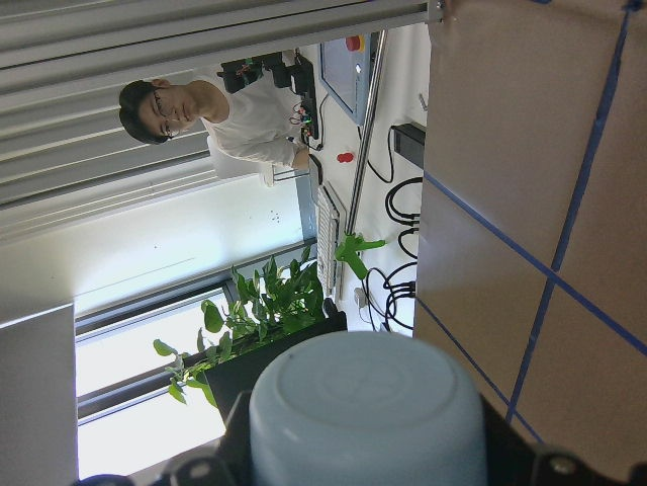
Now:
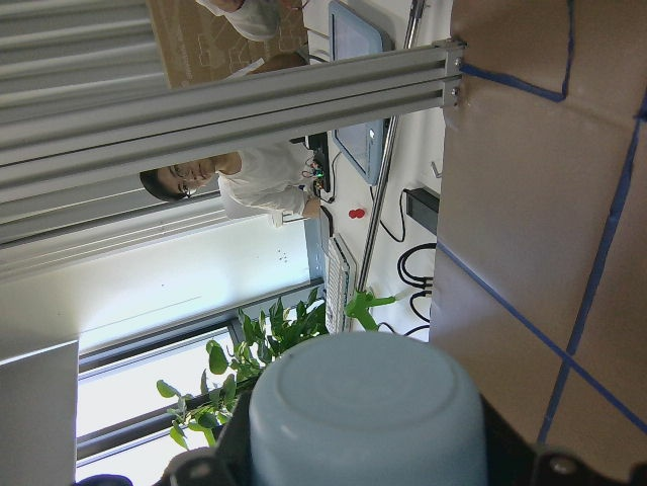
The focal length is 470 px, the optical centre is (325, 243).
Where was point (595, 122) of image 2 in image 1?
[582, 19]
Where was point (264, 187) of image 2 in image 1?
[252, 136]
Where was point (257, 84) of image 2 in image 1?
out of view
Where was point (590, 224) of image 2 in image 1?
[576, 132]
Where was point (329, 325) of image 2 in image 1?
[321, 276]
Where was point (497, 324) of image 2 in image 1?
[484, 250]
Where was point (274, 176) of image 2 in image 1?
[262, 125]
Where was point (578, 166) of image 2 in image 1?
[565, 71]
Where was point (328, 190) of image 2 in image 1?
[316, 137]
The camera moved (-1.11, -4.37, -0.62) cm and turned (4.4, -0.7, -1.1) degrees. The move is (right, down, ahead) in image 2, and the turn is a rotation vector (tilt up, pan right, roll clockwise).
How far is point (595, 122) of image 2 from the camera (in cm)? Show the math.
Same point in image 1: (582, 19)
Lens distortion: small
Without the rotation = (582, 19) rotated by (-4.4, 0.7, 1.1) degrees = (585, 65)
Disparity in y = 65 - 122 = -57 px
Pixels from centre = 65 - 243 = -178 px
Depth = (focal length · move down - pixels from centre · move ahead) / disparity = (470 · (-4.37) - (-178) · (-0.62)) / (-57) = (-2053.9 - 110.36) / (-57) = -2164.26 / (-57) = 38.0 cm
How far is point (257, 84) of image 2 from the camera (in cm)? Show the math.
Same point in image 1: out of view, so can't triangulate
Depth ≈ 43.4 cm
